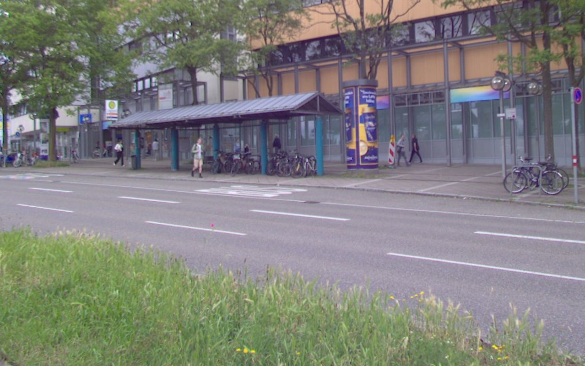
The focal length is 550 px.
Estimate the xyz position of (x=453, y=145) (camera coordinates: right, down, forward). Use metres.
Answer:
(9.10, -2.06, 30.35)

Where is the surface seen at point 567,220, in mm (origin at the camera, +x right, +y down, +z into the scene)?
(6139, 812, 11968)

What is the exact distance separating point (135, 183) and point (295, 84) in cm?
1275

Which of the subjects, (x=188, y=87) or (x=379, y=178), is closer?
(x=379, y=178)

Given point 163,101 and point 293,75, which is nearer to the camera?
point 293,75

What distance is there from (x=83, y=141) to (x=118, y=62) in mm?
24834

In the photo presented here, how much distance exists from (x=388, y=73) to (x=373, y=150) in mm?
10301

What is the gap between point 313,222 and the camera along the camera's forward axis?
1164 centimetres

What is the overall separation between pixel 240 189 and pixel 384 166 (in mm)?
11421

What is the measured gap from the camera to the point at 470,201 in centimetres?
1571

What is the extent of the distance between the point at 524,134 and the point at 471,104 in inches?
136

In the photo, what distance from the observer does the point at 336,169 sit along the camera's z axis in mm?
28812

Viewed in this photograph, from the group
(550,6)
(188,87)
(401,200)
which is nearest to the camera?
(401,200)

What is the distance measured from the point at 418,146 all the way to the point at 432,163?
1.29 m

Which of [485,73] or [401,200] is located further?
[485,73]

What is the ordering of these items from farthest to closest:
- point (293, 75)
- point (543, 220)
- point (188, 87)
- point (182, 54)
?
point (188, 87), point (293, 75), point (182, 54), point (543, 220)

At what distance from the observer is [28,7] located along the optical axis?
36214mm

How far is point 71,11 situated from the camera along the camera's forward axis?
137ft

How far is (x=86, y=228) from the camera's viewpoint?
35.4ft

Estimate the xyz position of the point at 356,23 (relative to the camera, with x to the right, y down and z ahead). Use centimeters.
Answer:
(348, -834, 2894)

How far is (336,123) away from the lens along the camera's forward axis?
116 ft

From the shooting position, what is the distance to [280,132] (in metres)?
38.0

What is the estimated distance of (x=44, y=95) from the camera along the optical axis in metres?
34.5
